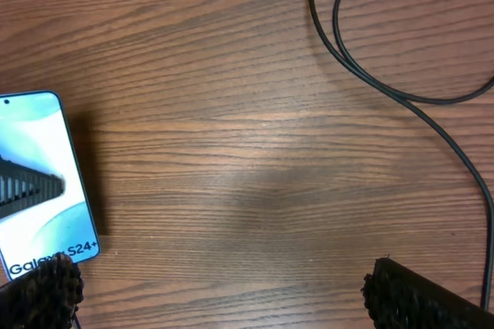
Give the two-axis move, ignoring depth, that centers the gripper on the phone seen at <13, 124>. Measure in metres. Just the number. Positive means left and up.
(0.17, 0.00)

